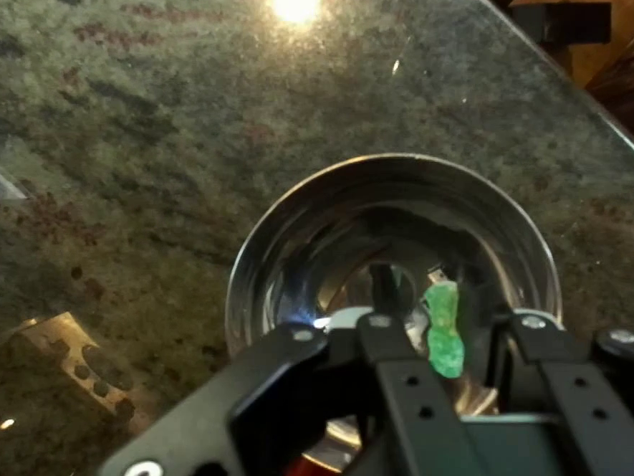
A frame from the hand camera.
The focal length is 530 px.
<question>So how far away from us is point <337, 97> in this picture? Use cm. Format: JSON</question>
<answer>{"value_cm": 24.3}</answer>
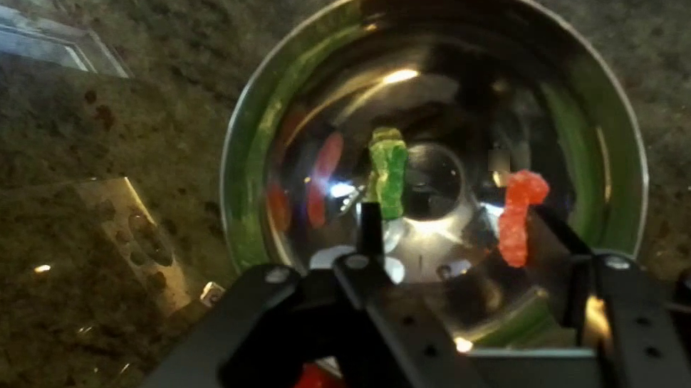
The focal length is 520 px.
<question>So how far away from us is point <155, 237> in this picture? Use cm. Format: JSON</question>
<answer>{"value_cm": 23.3}</answer>
